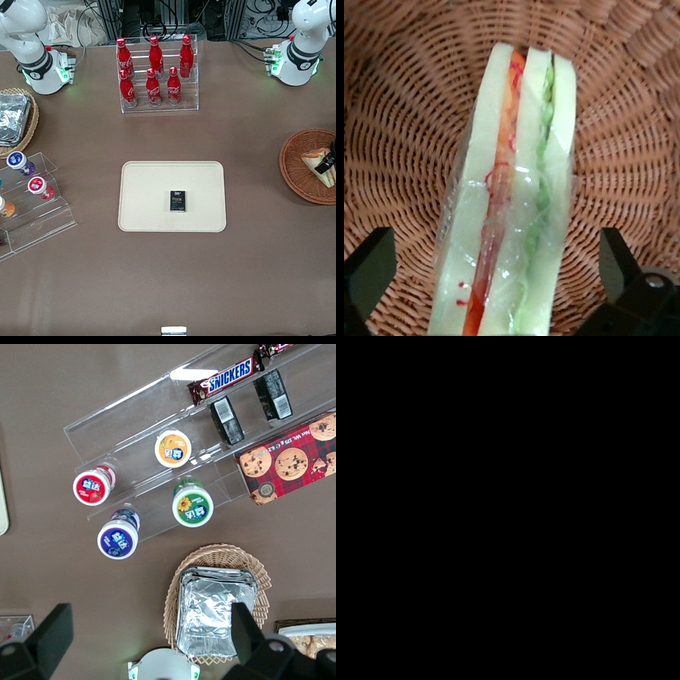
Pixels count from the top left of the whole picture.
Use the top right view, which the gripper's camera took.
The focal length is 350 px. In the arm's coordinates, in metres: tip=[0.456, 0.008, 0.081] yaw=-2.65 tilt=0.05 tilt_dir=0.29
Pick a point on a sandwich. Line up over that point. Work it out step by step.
Sandwich: pixel (511, 205)
Where the gripper would land: (508, 240)
Gap right in the picture ≈ 0.002 m
Gap up in the picture ≈ 0.019 m
Picture right, in the arm's axes = (cos(yaw), sin(yaw)) = (cos(-2.65), sin(-2.65)) = (-0.882, -0.472)
Picture up, in the arm's axes = (-sin(yaw), cos(yaw)) = (0.472, -0.882)
Move = gap right × picture right + gap up × picture up = 0.002 × (-0.882, -0.472) + 0.019 × (0.472, -0.882) = (0.007, -0.018) m
Goal = tip + move = (0.456, 0.008) + (0.007, -0.018) = (0.463, -0.010) m
Distance to move = √(0.007² + (-0.018)²) = 0.019 m
Lined up before the move (within 0.02 m)? 0.019 < 0.02, so yes
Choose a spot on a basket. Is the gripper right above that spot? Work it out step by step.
Basket: pixel (351, 106)
Where the gripper would land: (508, 240)
Gap right in the picture ≈ -0.108 m
Gap up in the picture ≈ 0.058 m
Picture right, in the arm's axes = (cos(yaw), sin(yaw)) = (cos(-2.65), sin(-2.65)) = (-0.882, -0.472)
Picture up, in the arm's axes = (-sin(yaw), cos(yaw)) = (0.472, -0.882)
Move = gap right × picture right + gap up × picture up = -0.108 × (-0.882, -0.472) + 0.058 × (0.472, -0.882) = (0.123, 0.000) m
Goal = tip + move = (0.456, 0.008) + (0.123, 0.000) = (0.579, 0.008) m
Distance to move = √(0.123² + 0.000²) = 0.123 m
Lined up (within 0.02 m)? 0.123 ≥ 0.02, so no
